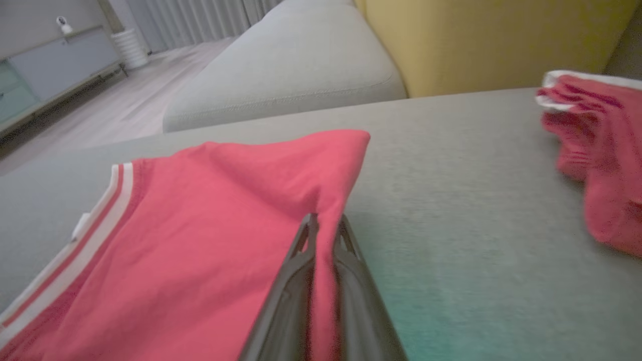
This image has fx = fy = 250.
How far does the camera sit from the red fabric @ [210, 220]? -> 145 millimetres
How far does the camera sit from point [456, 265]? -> 143 millimetres
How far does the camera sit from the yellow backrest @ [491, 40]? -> 364 millimetres
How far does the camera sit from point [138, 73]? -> 2546 millimetres
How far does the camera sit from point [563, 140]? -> 180 millimetres
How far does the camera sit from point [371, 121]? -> 283 millimetres
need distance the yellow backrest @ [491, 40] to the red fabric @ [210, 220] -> 466 millimetres
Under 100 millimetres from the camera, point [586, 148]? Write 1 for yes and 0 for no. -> 0
